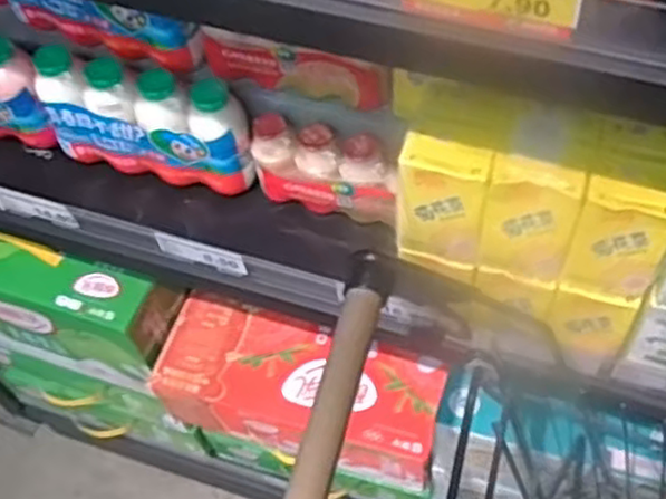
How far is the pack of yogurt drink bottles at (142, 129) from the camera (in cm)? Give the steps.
Edges: (38, 99), (249, 143)
True size: about 20.9 cm
Size in pixels = sqrt((249 - 38)^2 + (143 - 99)^2) = 216 px
Focal length: about 800 px
Depth = focal length * true size / size in pixels = 800 * 20.9 / 216 = 77.4 cm
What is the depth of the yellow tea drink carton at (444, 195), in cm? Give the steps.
Edges: (449, 138), (427, 266)
True size: about 9.8 cm
Size in pixels = sqrt((449 - 427)^2 + (266 - 138)^2) = 130 px
Depth = focal length * true size / size in pixels = 800 * 9.8 / 130 = 60.3 cm
